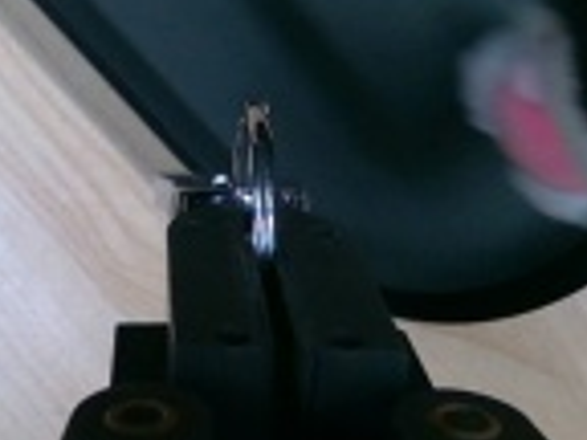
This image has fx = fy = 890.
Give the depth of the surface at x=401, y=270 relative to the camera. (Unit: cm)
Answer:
27.7
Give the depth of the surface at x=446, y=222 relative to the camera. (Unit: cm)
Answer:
27.5
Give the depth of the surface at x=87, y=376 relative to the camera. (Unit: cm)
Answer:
27.1
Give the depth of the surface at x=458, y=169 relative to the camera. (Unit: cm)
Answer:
27.3
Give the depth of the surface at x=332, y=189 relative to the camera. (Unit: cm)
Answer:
27.1
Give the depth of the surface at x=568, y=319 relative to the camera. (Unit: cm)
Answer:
28.6
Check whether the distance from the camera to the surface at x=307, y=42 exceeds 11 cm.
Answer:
yes
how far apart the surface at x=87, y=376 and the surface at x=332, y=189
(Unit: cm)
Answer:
9.5
